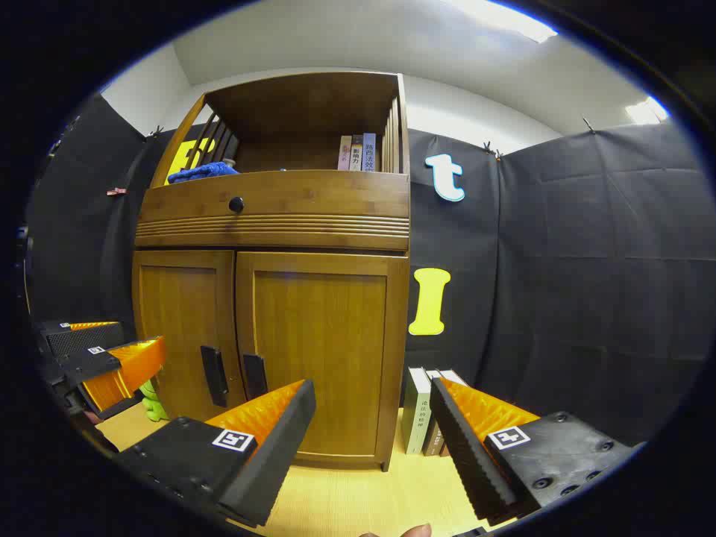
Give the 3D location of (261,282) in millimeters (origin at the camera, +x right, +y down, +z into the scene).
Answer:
(-153, 24, 358)

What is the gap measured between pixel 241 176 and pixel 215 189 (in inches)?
2.19

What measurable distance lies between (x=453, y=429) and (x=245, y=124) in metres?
0.976

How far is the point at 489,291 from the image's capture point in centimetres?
98.2

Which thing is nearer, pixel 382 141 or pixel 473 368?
pixel 382 141

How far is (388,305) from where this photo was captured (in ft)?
1.183

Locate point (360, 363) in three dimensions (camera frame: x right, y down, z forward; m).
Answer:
(0.003, 0.174, 0.359)

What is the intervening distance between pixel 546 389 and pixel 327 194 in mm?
1092

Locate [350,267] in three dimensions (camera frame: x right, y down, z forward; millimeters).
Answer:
(-12, -2, 360)

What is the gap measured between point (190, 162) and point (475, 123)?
4.750ft

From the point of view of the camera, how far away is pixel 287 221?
36.3cm

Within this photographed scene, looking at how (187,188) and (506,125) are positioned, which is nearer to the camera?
(187,188)

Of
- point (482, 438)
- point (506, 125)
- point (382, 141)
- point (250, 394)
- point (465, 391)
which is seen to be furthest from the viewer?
point (506, 125)

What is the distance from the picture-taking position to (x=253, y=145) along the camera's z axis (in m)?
0.739

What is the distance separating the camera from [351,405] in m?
0.358

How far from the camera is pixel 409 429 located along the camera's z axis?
477mm

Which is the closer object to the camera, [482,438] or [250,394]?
[482,438]

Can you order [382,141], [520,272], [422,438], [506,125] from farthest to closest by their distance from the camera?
1. [506,125]
2. [520,272]
3. [382,141]
4. [422,438]

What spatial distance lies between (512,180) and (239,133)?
1.257 meters

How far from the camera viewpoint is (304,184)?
1.215 ft

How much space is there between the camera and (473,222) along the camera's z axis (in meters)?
0.990

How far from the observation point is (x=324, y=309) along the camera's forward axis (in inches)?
14.14

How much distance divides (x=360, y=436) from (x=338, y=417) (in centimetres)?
7.5
